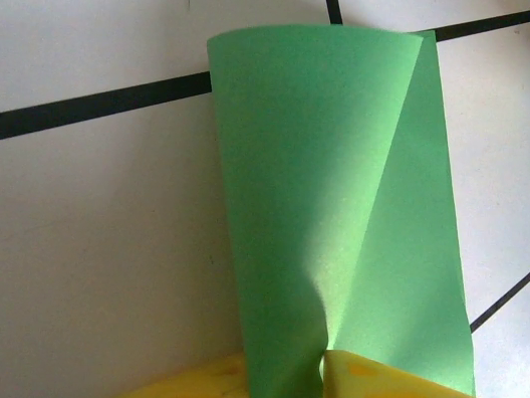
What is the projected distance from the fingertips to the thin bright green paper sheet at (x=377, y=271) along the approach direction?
2.4 cm
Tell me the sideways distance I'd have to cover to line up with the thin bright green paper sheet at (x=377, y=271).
Right 2.4 cm
